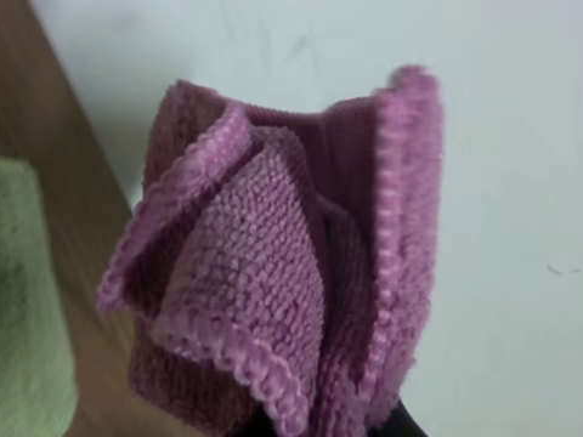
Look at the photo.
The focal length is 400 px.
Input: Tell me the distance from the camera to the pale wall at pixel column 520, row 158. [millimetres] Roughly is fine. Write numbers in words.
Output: Two hundred ninety millimetres.
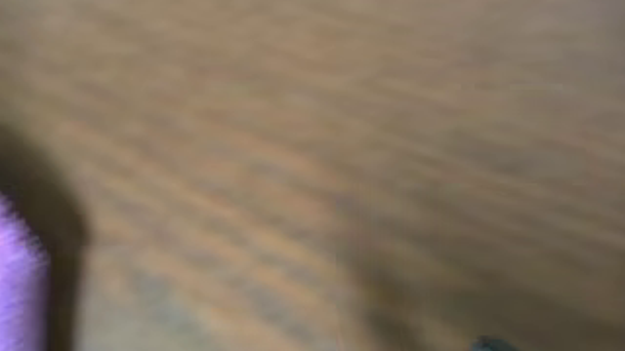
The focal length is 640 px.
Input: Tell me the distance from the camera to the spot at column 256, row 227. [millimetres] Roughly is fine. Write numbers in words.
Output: Two hundred twenty millimetres.
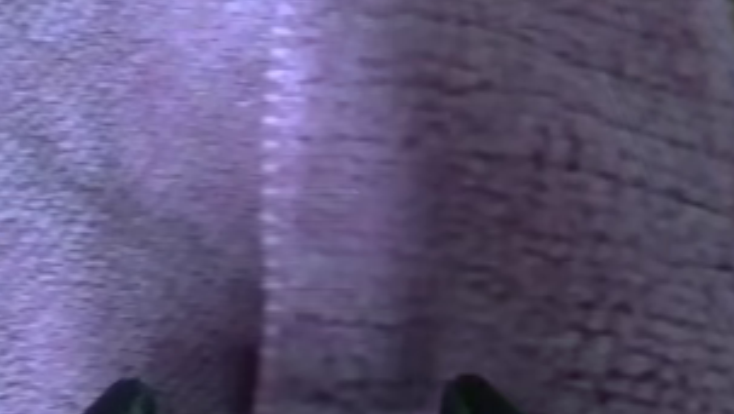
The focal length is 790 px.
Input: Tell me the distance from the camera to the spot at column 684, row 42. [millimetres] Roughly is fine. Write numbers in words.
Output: One hundred twenty-one millimetres.
